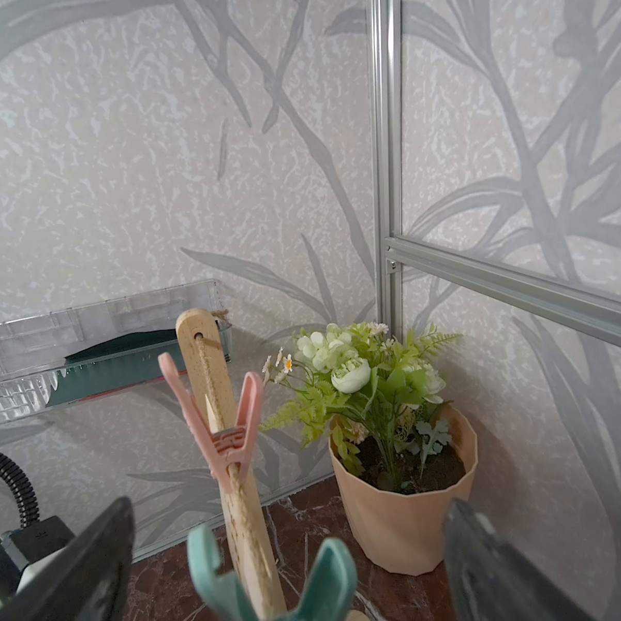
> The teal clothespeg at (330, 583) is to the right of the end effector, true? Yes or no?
Yes
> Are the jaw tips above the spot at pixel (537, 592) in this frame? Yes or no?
Yes
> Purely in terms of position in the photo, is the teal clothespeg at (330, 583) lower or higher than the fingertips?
Lower
